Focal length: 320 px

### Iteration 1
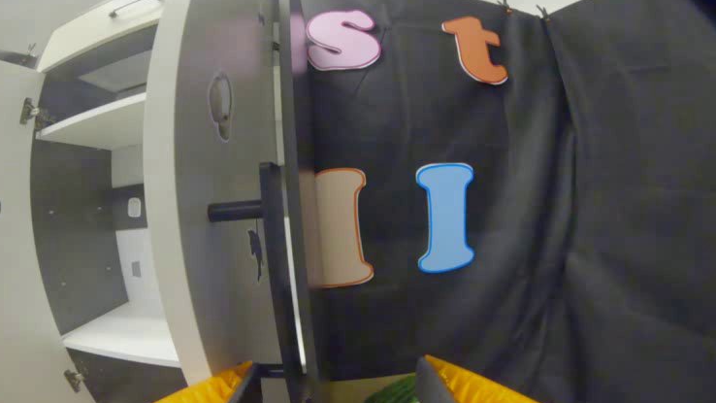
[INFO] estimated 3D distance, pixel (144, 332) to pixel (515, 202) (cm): 87
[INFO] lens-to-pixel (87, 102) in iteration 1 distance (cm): 47
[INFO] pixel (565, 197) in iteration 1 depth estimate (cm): 70

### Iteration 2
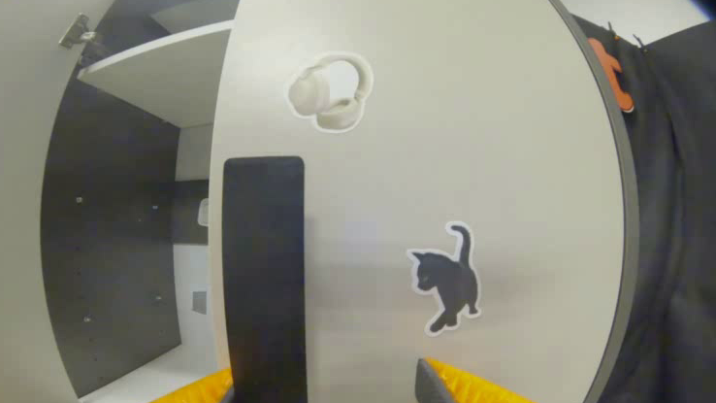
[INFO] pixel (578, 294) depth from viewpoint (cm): 15
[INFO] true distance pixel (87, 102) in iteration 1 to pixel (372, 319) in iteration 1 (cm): 93
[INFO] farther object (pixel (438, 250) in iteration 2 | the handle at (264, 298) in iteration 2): pixel (438, 250) in iteration 2
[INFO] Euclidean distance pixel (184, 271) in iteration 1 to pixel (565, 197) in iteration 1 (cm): 86
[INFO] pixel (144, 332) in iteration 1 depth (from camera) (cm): 42
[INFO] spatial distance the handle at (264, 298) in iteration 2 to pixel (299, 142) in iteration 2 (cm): 8
